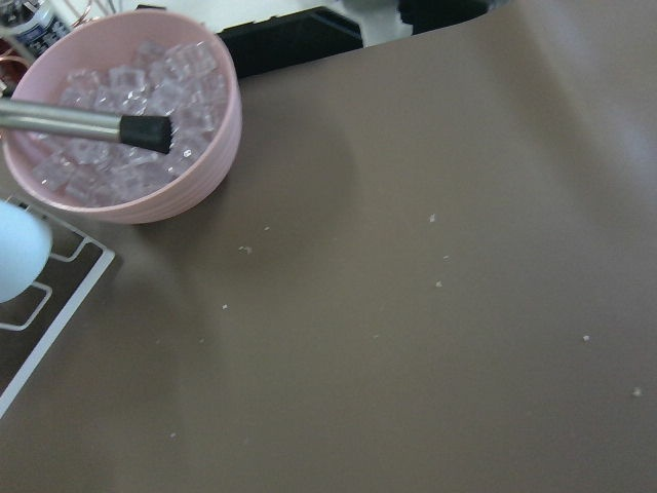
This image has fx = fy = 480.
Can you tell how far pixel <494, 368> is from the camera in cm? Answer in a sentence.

The range from the camera to pixel <494, 368> is 36.1 cm.

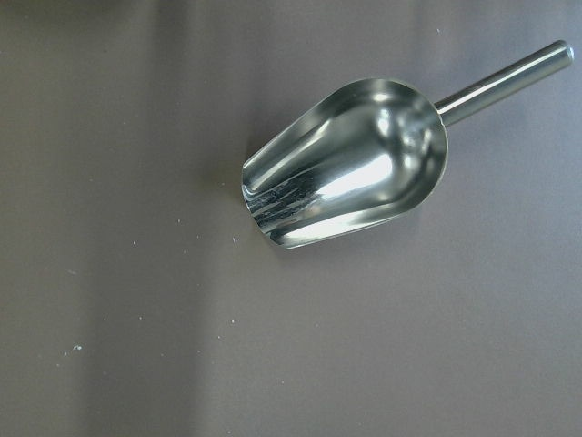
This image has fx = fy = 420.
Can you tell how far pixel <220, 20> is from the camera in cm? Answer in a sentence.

The range from the camera to pixel <220, 20> is 31.7 cm.

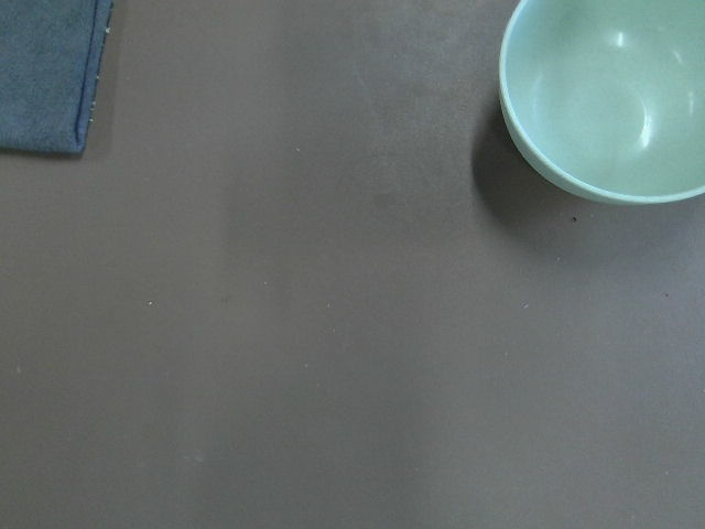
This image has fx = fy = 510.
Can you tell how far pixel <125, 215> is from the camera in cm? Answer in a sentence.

The range from the camera to pixel <125, 215> is 32.0 cm.

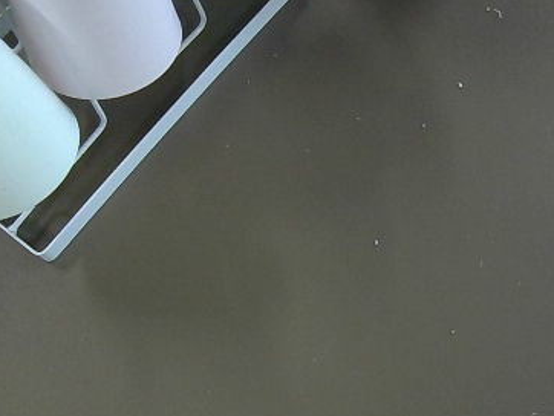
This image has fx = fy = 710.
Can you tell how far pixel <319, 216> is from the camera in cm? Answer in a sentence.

The range from the camera to pixel <319, 216> is 41.1 cm.

